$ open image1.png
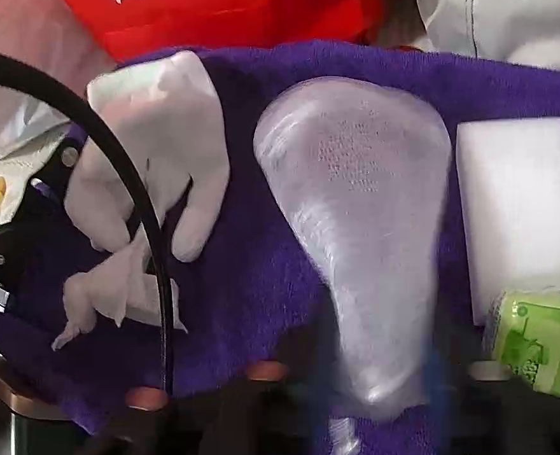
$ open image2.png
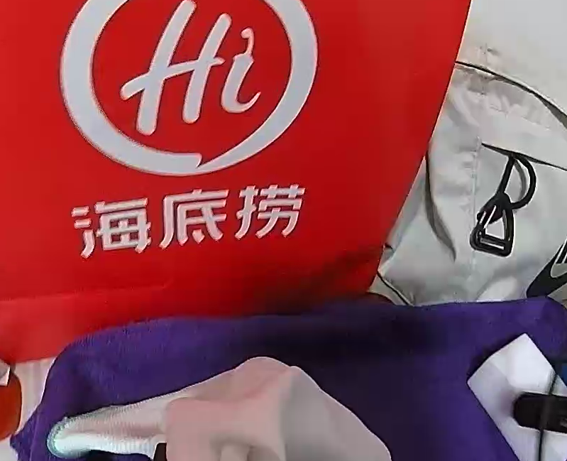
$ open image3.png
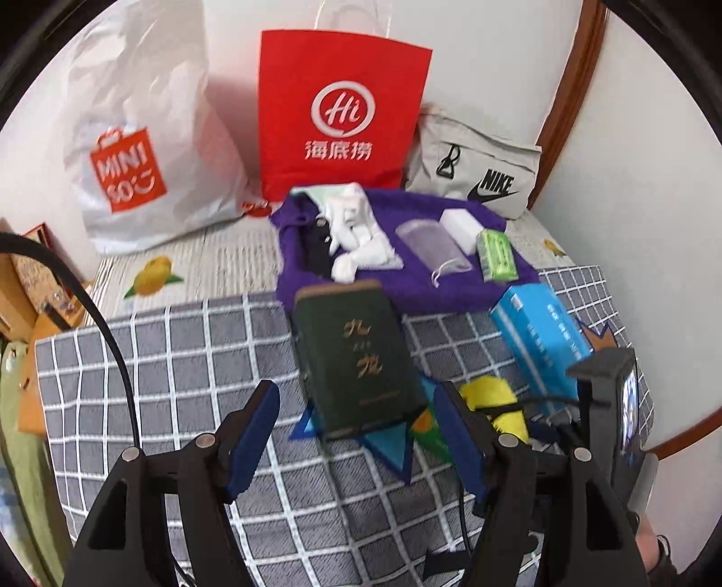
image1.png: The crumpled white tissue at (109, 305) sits 184 mm from the camera.
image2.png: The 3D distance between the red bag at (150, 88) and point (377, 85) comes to 86 mm.
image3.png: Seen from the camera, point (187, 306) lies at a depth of 244 mm.
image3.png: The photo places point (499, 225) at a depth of 410 mm.
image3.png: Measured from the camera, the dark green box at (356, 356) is 200 mm away.
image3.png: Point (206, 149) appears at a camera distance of 241 mm.
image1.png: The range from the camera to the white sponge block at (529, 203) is 120 mm.
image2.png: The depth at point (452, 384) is 246 mm.
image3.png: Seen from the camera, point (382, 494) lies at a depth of 194 mm.
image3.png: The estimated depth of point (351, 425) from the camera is 172 mm.
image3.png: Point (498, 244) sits 351 mm from the camera.
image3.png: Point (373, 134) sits 337 mm from the camera.
